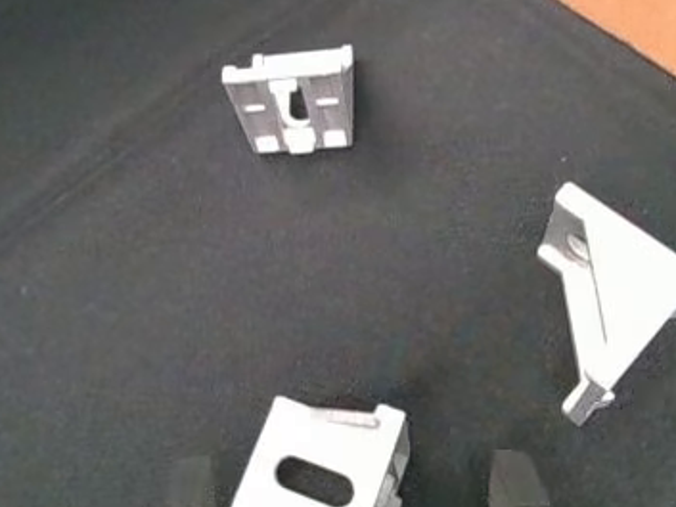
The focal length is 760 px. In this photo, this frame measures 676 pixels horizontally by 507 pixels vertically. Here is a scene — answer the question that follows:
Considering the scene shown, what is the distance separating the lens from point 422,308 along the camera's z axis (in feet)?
0.737

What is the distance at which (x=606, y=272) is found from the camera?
0.187 m

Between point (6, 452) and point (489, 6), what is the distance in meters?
0.218

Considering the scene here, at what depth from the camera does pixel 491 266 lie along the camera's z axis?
0.228 metres

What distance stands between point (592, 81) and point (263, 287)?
128mm

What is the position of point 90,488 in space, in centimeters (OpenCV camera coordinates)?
(-7.0, 6.7, 21.2)

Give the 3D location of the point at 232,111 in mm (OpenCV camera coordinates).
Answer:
(-37, -50, 263)

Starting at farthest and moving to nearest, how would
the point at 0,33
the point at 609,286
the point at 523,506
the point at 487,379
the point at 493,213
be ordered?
1. the point at 0,33
2. the point at 493,213
3. the point at 487,379
4. the point at 609,286
5. the point at 523,506

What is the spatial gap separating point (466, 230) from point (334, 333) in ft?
0.170

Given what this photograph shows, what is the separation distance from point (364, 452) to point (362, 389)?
0.030 m

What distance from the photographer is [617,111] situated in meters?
0.246

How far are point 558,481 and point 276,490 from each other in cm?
7.3

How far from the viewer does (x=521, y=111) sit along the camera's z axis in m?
0.250

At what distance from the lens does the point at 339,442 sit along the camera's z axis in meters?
0.194

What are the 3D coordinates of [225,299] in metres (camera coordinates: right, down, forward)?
(-0.035, 0.014, 0.232)

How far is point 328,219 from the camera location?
24.1 centimetres

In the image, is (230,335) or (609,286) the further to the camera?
(230,335)

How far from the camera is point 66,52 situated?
28.4cm

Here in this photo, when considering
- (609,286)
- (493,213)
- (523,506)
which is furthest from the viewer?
(493,213)

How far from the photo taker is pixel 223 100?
0.266m

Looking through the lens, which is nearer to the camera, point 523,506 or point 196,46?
point 523,506

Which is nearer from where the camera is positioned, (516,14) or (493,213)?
(493,213)

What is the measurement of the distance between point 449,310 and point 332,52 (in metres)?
0.102
